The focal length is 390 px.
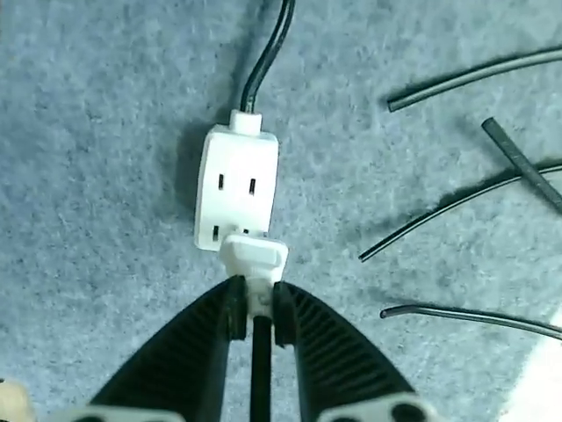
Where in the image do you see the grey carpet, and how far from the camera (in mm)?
(106, 105), 155 mm

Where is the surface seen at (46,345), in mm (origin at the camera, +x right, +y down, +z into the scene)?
(-123, 67, 201)

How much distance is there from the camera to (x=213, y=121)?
0.521ft

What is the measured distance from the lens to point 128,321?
0.644 ft

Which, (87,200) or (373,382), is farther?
(87,200)

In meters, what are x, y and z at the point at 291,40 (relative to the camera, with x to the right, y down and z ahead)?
(0.000, -0.064, 0.147)

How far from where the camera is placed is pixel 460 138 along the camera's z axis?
0.16m

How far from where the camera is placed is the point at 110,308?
7.59 inches

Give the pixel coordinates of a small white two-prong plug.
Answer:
(253, 253)

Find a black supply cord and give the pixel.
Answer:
(270, 53)

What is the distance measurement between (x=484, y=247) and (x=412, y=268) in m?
0.03

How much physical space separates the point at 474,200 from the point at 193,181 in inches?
4.85

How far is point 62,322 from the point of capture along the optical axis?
0.20 meters

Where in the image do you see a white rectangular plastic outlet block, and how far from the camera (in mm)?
[238,180], 150 mm

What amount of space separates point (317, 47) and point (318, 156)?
4.2 centimetres

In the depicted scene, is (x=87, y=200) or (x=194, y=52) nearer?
(x=194, y=52)

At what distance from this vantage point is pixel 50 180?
0.547 ft

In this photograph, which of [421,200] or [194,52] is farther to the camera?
[421,200]

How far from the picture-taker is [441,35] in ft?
0.48

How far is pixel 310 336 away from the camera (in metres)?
0.10

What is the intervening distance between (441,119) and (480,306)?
0.326 feet
